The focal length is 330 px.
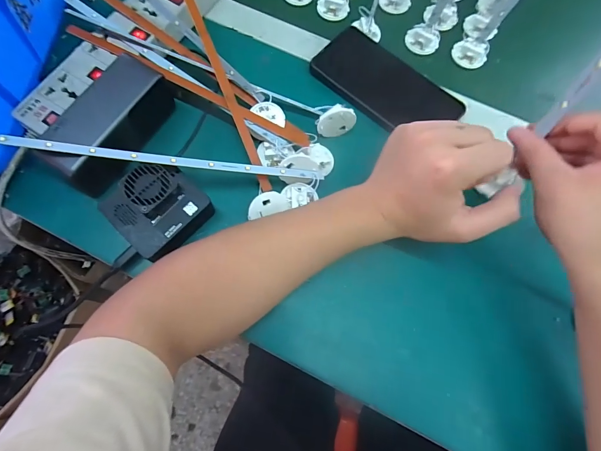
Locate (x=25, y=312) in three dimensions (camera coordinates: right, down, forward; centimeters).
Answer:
(-68.1, 21.5, 73.9)

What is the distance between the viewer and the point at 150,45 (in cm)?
32.4

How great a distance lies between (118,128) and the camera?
0.278 meters

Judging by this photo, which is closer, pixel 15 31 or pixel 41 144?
pixel 41 144

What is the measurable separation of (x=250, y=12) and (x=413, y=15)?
208 millimetres

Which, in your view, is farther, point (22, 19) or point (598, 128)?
point (22, 19)

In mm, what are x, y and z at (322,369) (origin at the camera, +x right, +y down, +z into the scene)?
(18, 127, 292)

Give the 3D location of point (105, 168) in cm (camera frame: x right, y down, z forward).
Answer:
(-18.6, -5.4, 29.2)

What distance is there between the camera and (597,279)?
241 millimetres

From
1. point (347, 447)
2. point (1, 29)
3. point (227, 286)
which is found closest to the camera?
point (227, 286)

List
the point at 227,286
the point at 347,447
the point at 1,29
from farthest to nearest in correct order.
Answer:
1. the point at 347,447
2. the point at 1,29
3. the point at 227,286

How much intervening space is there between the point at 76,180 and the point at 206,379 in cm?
84.9

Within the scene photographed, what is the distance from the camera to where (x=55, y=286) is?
0.764 m

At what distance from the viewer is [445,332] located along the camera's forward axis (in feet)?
1.014

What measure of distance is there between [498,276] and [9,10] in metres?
0.517

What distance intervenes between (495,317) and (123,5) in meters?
0.483

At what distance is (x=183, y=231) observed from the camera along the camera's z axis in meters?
0.283

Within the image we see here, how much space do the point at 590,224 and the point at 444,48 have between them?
28.0 cm

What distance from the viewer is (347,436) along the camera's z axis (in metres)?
0.507

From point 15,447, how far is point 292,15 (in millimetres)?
468

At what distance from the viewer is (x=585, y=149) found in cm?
26.8

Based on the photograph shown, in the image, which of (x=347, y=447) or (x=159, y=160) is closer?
(x=159, y=160)

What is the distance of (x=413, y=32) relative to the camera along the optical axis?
0.408 meters
